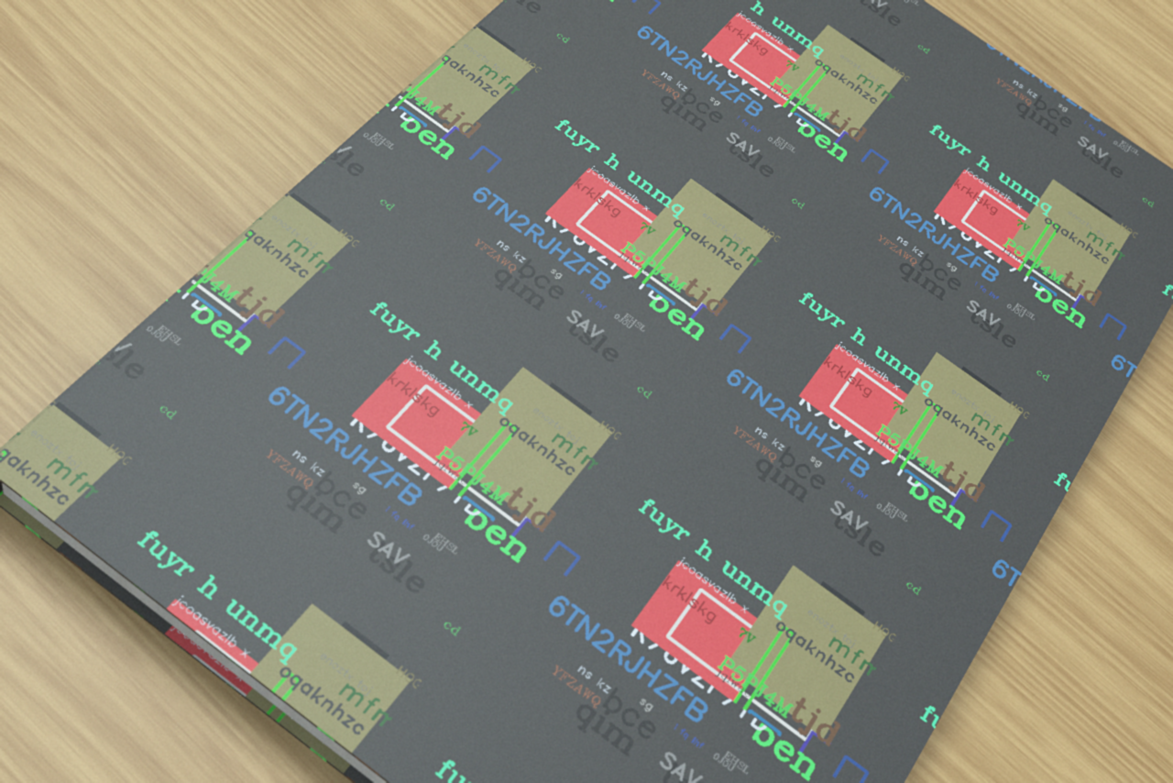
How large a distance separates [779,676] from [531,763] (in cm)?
5.0

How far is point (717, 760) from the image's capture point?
27.8cm

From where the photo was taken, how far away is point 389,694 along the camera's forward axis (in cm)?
26.9

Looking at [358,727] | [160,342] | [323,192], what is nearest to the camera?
[358,727]

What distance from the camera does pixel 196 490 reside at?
0.913ft

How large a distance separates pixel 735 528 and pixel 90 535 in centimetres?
11.8

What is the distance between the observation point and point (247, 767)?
0.883 ft

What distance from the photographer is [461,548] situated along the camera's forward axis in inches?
11.24

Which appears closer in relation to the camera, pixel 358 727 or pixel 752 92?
pixel 358 727

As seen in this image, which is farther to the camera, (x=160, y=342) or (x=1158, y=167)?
(x=1158, y=167)

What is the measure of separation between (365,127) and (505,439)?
0.076 metres

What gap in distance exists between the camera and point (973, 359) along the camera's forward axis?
33.8cm

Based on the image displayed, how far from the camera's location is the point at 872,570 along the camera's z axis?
0.305 m

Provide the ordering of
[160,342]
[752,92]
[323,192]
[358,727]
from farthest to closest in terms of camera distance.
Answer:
[752,92] > [323,192] > [160,342] > [358,727]

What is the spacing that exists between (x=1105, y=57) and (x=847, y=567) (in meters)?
0.188

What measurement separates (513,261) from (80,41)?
106mm

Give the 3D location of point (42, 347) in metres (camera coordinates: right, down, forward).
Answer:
(-0.103, -0.008, 0.299)

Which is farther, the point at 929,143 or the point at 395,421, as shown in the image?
the point at 929,143

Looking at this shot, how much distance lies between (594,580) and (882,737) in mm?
60

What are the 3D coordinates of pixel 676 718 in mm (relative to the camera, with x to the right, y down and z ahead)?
(16, 58, 280)

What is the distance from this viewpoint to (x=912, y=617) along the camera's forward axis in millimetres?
302

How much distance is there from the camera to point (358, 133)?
327 millimetres

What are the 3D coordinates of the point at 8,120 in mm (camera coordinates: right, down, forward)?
(-118, -55, 322)
